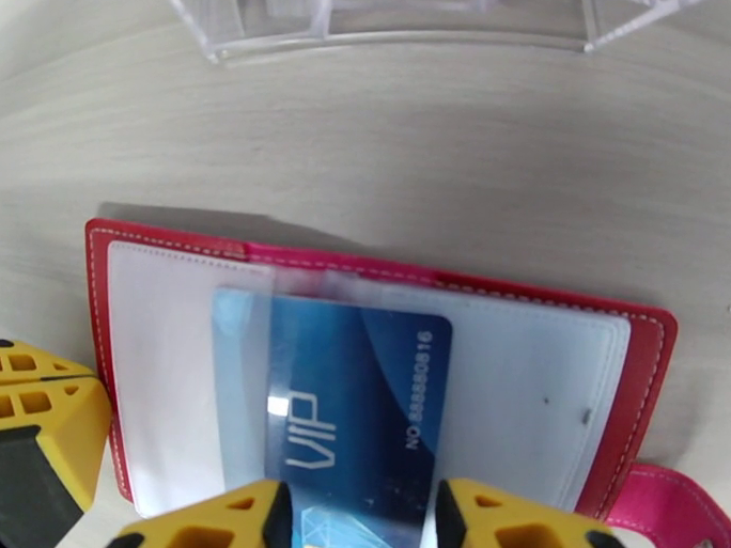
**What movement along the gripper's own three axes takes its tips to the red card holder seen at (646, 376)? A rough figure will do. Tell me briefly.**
Roughly 6 cm right, 3 cm up and 1 cm forward.

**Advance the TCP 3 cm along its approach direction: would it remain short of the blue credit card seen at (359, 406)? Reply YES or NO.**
NO

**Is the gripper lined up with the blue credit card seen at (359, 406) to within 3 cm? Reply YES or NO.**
YES

